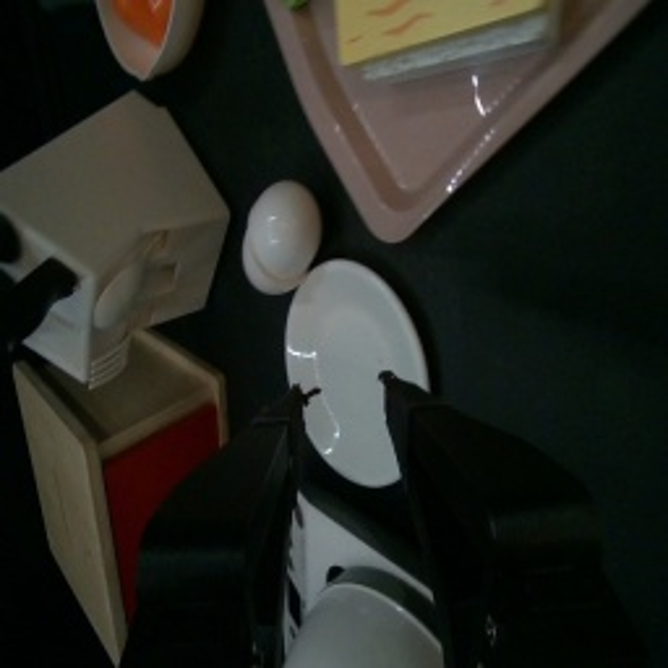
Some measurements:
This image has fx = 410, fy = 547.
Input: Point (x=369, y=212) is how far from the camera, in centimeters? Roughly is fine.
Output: 19 centimeters.
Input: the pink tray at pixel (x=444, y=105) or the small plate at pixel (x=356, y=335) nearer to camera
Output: The pink tray.
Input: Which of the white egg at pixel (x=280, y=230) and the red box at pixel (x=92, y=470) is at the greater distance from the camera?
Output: The red box.
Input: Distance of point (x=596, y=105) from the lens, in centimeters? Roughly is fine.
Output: 14 centimeters.
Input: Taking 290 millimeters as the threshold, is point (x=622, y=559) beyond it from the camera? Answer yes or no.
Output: No.
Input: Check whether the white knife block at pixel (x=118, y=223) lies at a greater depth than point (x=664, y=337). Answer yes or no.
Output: Yes.
